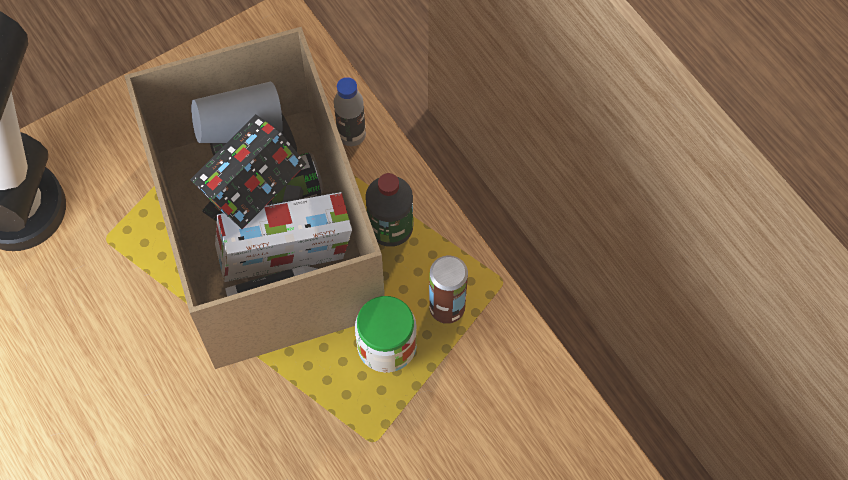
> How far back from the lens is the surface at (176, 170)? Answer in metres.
About 1.95 m
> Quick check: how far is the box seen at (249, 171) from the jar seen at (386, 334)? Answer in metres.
About 0.29 m
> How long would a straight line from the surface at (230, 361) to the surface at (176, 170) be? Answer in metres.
About 0.33 m
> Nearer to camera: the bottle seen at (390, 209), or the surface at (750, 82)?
The bottle seen at (390, 209)
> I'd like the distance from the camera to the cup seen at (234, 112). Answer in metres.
About 1.73 m
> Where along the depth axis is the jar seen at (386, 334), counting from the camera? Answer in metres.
About 1.74 m
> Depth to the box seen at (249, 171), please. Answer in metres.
About 1.68 m
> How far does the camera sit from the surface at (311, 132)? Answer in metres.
About 1.98 m
